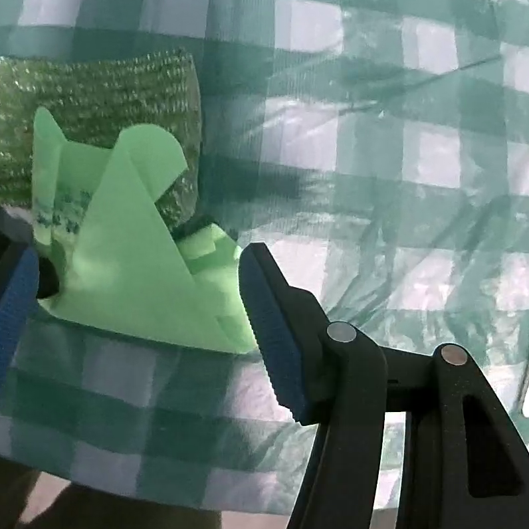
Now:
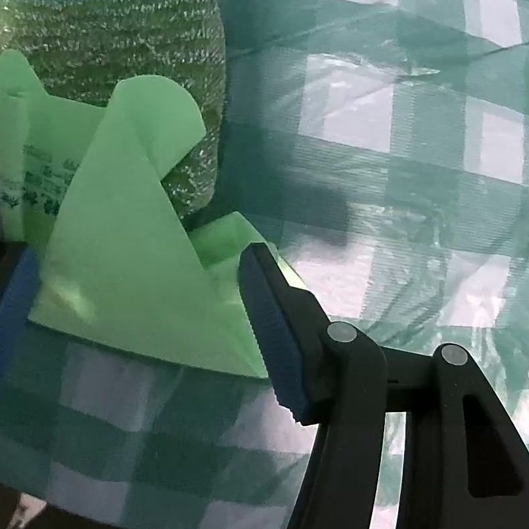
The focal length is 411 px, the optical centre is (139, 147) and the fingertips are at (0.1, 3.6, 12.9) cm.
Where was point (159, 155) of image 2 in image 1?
[152, 184]
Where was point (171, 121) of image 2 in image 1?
[161, 158]
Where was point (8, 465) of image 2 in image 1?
[36, 448]
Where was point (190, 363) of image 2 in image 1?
[185, 344]
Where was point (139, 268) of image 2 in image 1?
[142, 267]
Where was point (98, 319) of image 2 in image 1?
[110, 312]
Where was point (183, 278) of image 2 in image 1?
[174, 276]
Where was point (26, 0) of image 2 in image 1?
[43, 63]
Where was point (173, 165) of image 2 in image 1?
[164, 190]
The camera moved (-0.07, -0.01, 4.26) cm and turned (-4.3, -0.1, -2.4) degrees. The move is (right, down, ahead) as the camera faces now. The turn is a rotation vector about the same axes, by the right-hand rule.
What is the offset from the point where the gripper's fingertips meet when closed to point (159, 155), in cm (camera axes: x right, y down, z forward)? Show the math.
Same point in image 1: (152, 184)
Lens distortion: small
Corrected for the turn = (152, 184) rotated by (4.3, 0.1, 2.4) degrees = (152, 154)
Disparity in x = 152 - 159 = -7 px, too small to triangulate
Estimated depth ≈ 12.1 cm
Right of the camera = (x - centre x) * depth / focal length = (159 - 139) * 12.1 / 411 = 0.6 cm
Down from the camera = (y - centre y) * depth / focal length = (155 - 147) * 12.1 / 411 = 0.2 cm
From the fingertips = (right, down, depth) - fingertips = (0.6, 0.2, 12.1) - (0.1, 3.6, 12.9) = (0.5, -3.4, -0.8) cm
Between the fingers? no
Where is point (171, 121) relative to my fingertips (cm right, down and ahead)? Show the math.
Same point in image 1: (161, 158)
Lens distortion: small
Corrected for the turn = (161, 158) rotated by (4.3, 0.1, 2.4) degrees = (162, 128)
Disparity in x = 162 - 171 = -9 px, too small to triangulate
Estimated depth ≈ 12.2 cm
Right of the camera = (x - centre x) * depth / focal length = (171 - 139) * 12.2 / 411 = 0.9 cm
Down from the camera = (y - centre y) * depth / focal length = (121 - 147) * 12.2 / 411 = -0.8 cm
From the fingertips = (right, down, depth) - fingertips = (0.9, -0.8, 12.2) - (0.1, 3.6, 12.9) = (0.8, -4.4, -0.7) cm
Between the fingers? no
